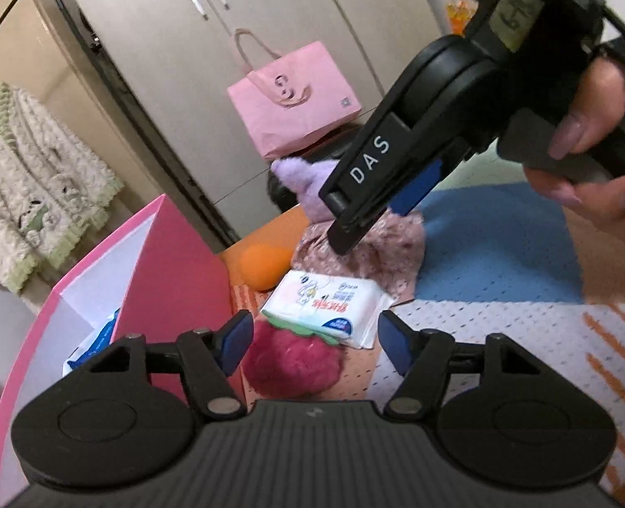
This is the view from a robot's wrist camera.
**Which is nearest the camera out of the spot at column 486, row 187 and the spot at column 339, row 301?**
spot at column 339, row 301

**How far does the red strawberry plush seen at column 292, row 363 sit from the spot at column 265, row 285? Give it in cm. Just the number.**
10.4

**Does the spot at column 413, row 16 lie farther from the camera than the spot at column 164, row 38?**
Yep.

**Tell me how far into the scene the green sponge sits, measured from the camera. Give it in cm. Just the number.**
Can't see any green sponge.

